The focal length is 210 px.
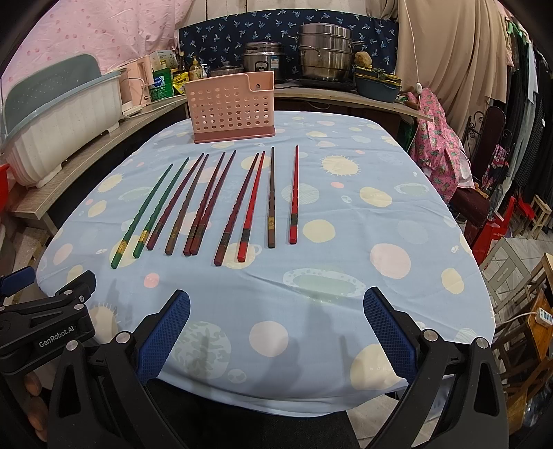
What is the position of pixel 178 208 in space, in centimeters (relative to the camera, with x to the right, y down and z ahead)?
(-13.3, -3.1, 26.4)

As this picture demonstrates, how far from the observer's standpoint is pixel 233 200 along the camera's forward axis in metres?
0.269

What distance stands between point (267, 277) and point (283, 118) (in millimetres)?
493

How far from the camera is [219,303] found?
171 mm

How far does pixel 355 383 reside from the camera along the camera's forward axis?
0.119m

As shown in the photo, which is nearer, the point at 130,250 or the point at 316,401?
the point at 316,401

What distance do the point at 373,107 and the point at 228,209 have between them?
87.3 centimetres

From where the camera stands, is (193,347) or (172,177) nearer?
(193,347)

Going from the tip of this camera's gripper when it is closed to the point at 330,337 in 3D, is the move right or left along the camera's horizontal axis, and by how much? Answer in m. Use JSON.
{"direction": "right", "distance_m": 0.040}

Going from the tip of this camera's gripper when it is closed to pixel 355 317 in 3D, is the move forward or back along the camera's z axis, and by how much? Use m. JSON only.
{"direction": "forward", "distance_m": 0.028}

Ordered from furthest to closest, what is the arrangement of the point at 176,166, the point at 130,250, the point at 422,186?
the point at 176,166 > the point at 422,186 > the point at 130,250

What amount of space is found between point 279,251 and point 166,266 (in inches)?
4.67

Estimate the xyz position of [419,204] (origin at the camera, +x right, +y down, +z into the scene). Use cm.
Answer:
(20.4, -4.0, 26.0)

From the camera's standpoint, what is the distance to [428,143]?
2.561ft

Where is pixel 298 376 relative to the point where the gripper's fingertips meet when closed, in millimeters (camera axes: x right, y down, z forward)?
(13, 66, -2)

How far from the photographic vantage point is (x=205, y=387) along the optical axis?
0.122 metres

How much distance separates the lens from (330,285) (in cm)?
18.1

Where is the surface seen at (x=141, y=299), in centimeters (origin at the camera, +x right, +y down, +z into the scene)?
(-13.2, 6.5, 16.9)

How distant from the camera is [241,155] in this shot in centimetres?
36.2

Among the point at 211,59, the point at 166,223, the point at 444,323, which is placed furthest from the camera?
the point at 211,59

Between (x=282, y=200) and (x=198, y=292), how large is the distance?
15.1 centimetres

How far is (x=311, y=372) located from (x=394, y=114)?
1.070m

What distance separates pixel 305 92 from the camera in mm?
742

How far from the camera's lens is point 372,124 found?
1.756ft

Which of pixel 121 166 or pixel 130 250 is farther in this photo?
pixel 121 166

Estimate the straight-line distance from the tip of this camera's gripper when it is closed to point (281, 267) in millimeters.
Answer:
67

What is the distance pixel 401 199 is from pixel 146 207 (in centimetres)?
36.7
